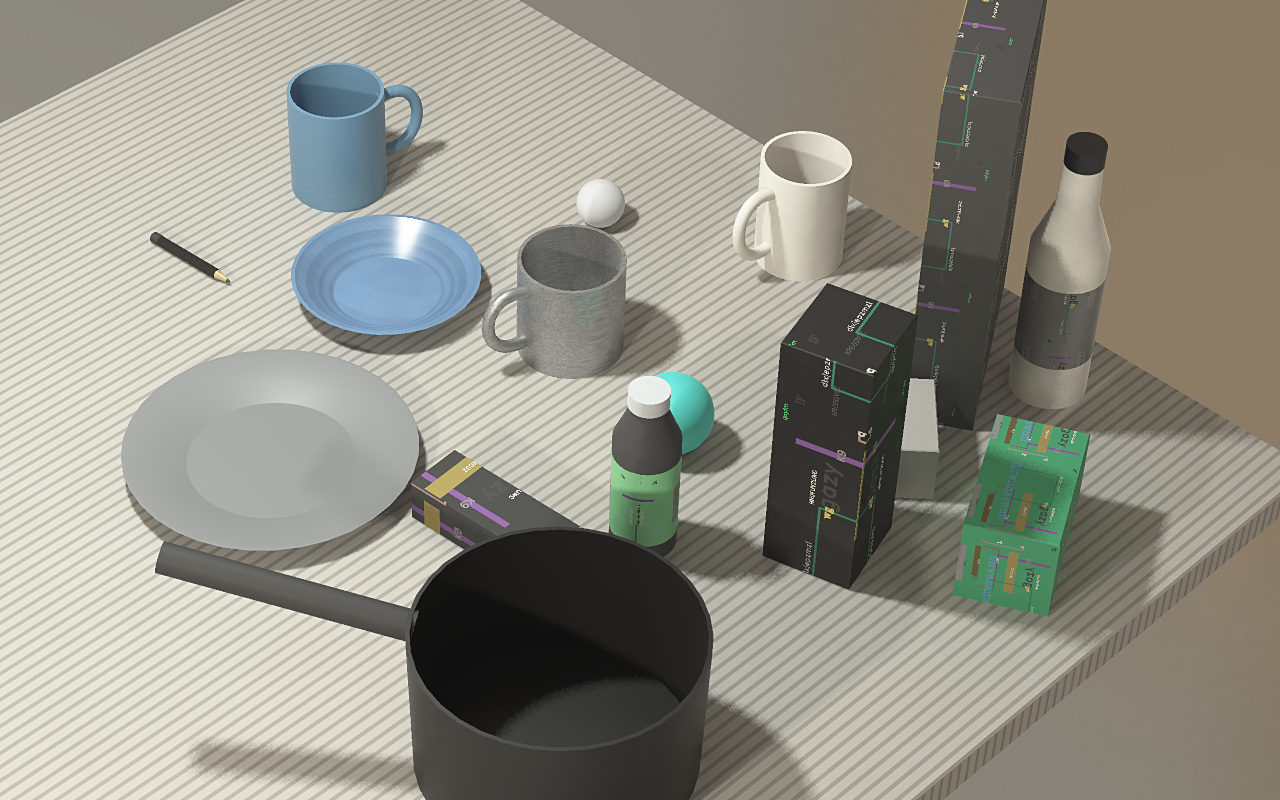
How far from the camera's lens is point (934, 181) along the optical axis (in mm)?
2086

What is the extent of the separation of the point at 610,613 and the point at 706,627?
118 mm

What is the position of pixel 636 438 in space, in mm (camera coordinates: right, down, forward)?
(-2, 27, 2045)

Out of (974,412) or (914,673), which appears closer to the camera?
(914,673)

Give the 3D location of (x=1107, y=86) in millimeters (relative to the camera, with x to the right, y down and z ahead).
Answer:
(658, -441, 4127)

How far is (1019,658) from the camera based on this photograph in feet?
6.745

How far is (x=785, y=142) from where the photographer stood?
7.700ft

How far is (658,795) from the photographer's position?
6.223ft

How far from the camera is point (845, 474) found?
2.032m

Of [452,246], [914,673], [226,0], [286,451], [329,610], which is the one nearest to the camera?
[329,610]

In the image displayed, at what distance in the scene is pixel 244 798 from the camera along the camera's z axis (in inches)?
76.29

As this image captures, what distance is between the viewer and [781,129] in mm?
4026

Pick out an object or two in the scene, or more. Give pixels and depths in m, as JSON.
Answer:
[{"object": "mug", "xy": [798, 207], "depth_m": 2.308}, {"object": "ball", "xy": [600, 203], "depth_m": 2.373}]

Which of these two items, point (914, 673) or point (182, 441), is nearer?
point (914, 673)

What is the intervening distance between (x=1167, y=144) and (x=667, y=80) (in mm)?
697

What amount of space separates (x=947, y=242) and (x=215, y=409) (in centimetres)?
56.3

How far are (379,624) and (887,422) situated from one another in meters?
0.388

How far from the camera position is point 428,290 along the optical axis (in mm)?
2328
